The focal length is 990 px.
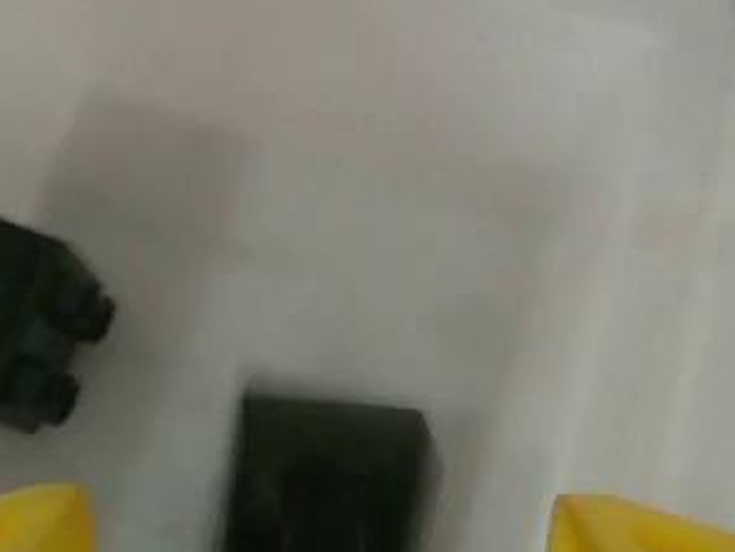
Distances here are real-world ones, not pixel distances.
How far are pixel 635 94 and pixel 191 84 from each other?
0.090 metres

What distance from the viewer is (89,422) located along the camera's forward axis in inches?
7.45

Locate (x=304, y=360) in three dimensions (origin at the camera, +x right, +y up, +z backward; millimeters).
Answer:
(-12, -16, -194)

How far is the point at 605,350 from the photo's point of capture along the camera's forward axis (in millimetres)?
121

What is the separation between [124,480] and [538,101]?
0.103 metres

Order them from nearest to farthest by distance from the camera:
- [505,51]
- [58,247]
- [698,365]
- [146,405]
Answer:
[698,365], [505,51], [58,247], [146,405]

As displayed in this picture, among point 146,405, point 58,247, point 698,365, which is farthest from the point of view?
point 146,405

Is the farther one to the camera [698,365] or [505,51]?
[505,51]

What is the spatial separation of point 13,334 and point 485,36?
0.089m

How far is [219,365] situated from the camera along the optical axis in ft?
0.633

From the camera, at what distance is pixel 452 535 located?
7.22 inches

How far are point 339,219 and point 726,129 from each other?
0.296 feet

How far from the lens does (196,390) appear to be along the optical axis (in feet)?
0.629

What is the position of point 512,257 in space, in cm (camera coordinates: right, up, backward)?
(2.9, 0.4, -19.8)

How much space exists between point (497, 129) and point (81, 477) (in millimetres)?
100

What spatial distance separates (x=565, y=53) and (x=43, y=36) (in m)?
0.091

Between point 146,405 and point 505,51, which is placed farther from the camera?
point 146,405

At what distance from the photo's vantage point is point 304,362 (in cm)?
19.4

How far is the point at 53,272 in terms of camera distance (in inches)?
6.49

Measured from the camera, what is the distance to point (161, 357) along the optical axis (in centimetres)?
19.3

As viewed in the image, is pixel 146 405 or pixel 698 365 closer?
pixel 698 365

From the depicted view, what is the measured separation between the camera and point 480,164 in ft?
0.587

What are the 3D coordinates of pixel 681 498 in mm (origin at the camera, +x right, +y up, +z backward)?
(35, -24, -115)
